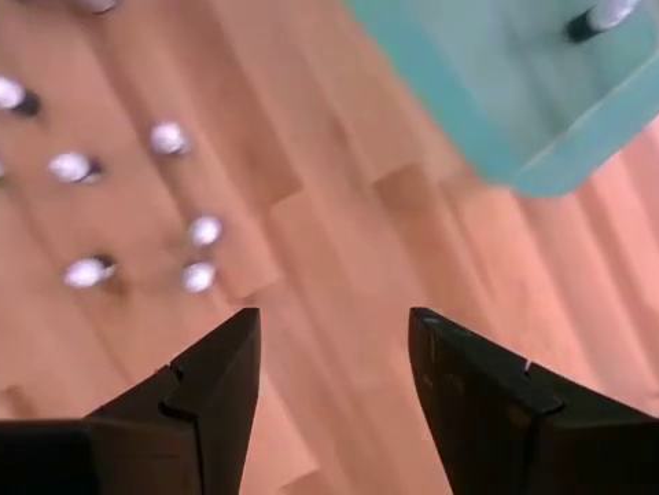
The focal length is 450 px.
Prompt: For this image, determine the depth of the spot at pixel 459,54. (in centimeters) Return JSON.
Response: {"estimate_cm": 32.6}

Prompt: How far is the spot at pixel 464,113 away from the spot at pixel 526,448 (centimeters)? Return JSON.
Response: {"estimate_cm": 30.3}

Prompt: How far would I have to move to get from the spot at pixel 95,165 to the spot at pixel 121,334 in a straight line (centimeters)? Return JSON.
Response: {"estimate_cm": 12.1}

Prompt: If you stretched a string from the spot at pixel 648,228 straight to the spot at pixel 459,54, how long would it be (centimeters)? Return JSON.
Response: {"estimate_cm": 19.8}

